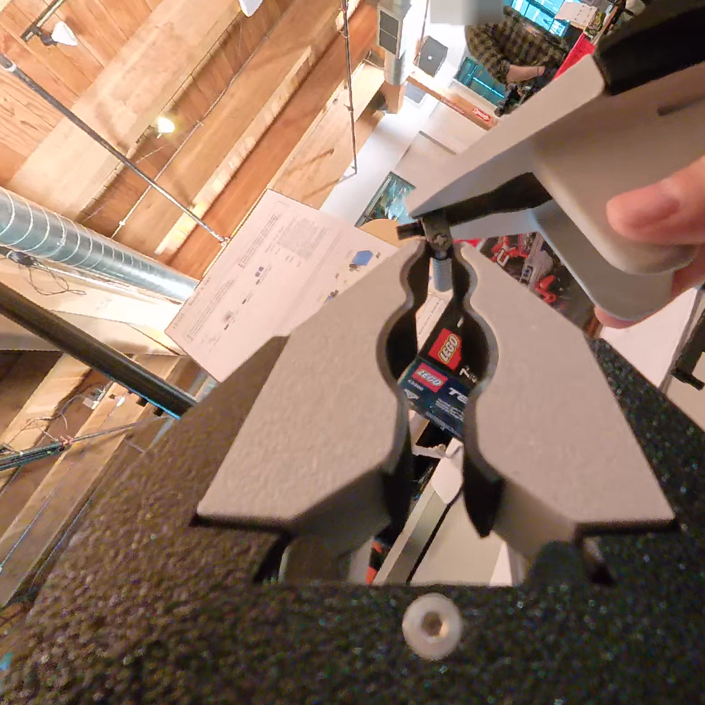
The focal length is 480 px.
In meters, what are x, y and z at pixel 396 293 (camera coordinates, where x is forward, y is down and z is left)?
(0.109, -0.015, -0.011)

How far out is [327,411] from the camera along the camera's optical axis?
0.275 ft

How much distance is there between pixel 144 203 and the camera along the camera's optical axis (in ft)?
14.96

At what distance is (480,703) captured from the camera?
0.156 feet

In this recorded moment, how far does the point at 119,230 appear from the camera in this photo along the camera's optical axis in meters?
4.56

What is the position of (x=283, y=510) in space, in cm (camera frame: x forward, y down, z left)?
(7.1, 2.1, 0.8)

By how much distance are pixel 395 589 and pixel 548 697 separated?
0.059 ft

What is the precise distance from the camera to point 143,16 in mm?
3310

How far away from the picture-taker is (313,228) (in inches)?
28.26

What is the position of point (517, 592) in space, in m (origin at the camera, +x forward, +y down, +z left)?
(0.054, 0.026, -0.019)

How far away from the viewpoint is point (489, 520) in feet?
0.24

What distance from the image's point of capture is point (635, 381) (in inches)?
3.16

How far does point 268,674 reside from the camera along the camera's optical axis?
0.05 meters
